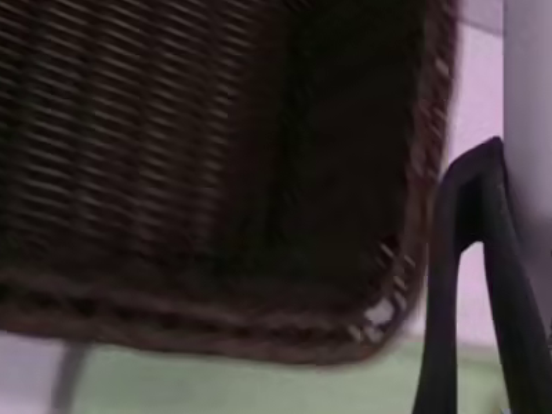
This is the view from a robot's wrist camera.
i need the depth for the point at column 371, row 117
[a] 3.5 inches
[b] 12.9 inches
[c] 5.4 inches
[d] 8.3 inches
b
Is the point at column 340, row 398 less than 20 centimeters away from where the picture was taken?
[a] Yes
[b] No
b
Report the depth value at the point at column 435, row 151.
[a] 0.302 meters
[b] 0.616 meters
a
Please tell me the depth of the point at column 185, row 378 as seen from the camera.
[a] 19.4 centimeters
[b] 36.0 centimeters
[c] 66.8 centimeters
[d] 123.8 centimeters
b
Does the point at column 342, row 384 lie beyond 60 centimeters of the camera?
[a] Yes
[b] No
b
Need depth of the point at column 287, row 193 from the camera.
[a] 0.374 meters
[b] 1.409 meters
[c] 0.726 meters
a
